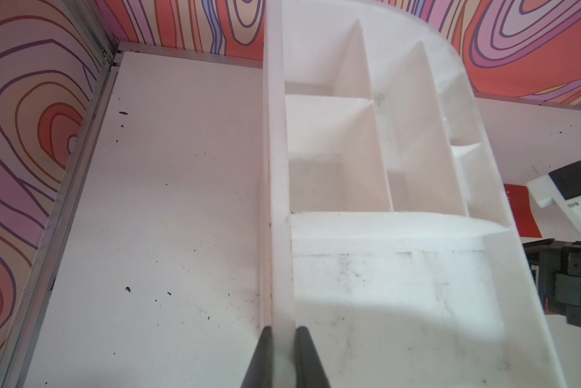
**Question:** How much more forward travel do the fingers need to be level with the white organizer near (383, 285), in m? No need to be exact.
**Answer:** Projected onto the approach axis, the distance from the fingertips to the white organizer near (383, 285) comes to 0.06 m.

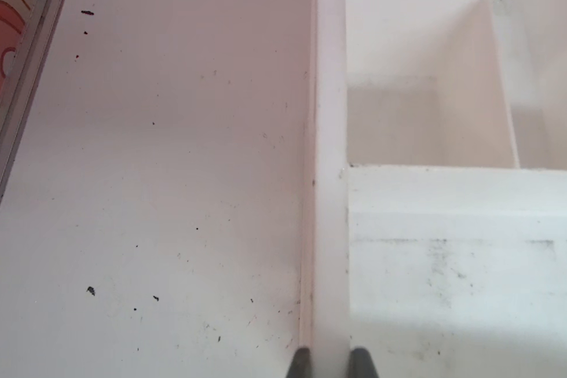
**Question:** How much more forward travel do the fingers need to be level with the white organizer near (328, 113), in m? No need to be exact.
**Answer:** Projected onto the approach axis, the distance from the fingertips to the white organizer near (328, 113) comes to 0.04 m.

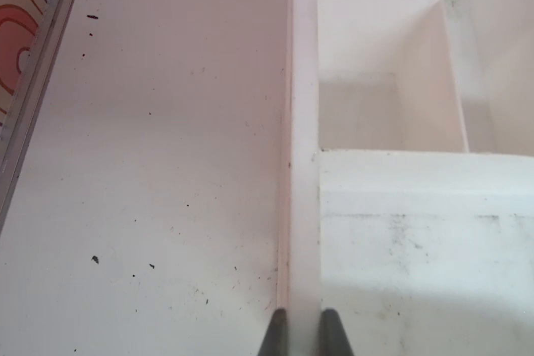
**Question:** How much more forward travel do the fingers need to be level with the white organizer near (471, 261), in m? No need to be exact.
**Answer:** Projected onto the approach axis, the distance from the fingertips to the white organizer near (471, 261) comes to 0.05 m.

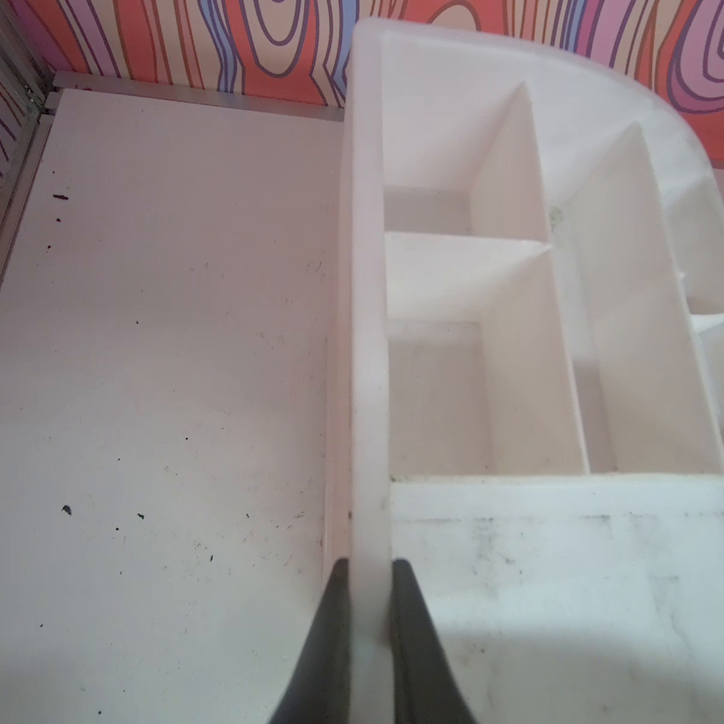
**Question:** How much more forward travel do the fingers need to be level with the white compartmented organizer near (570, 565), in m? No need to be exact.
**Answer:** Projected onto the approach axis, the distance from the fingertips to the white compartmented organizer near (570, 565) comes to 0.03 m.

